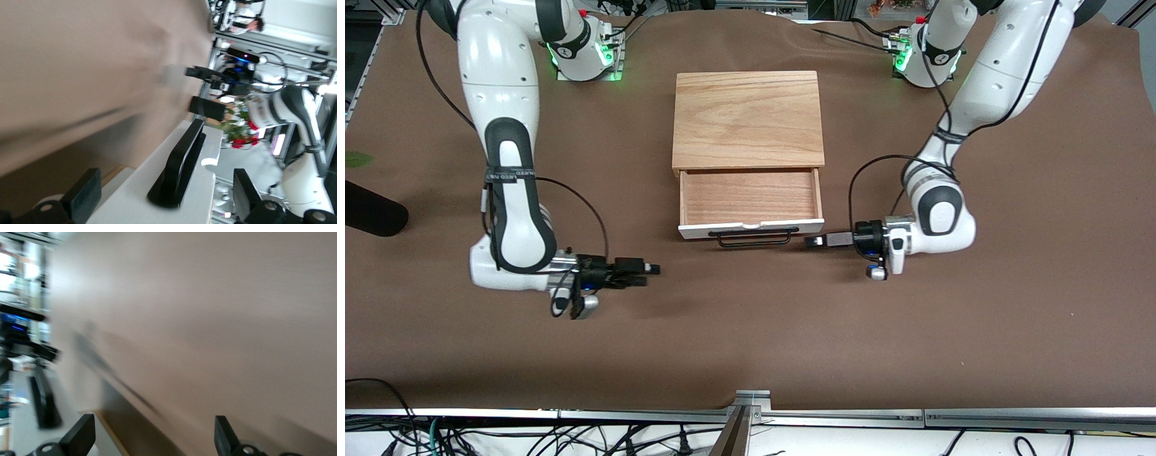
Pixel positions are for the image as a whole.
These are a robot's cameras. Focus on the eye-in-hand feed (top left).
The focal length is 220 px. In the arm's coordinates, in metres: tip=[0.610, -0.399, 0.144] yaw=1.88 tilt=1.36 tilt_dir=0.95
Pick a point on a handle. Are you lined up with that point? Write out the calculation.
Handle: at (178, 163)
Spot straight below the gripper: (8, 116)
Error right in the picture ≈ 0.020 m
Error up in the picture ≈ -0.049 m
Picture right, in the arm's axes = (cos(yaw), sin(yaw)) = (cos(1.88), sin(1.88)) = (-0.304, 0.953)
Picture up, in the arm's axes = (-sin(yaw), cos(yaw)) = (-0.953, -0.304)
Move = error right × picture right + error up × picture up = 0.020 × (-0.304, 0.953) + (-0.049) × (-0.953, -0.304) = (0.041, 0.034) m
Goal = tip + move = (0.610, -0.399) + (0.041, 0.034) = (0.651, -0.365) m
Length of the move = √(0.041² + 0.034²) = 0.053 m
Lined up (within 0.02 m)? 0.053 ≥ 0.02, so no
